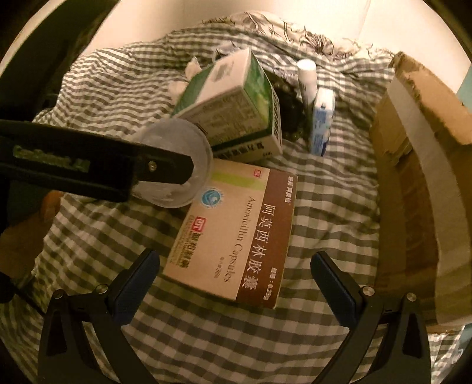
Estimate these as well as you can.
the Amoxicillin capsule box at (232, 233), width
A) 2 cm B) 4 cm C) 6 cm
C
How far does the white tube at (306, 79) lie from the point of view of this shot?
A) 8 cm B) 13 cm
B
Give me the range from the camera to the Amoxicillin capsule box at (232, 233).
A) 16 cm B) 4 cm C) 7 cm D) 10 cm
D
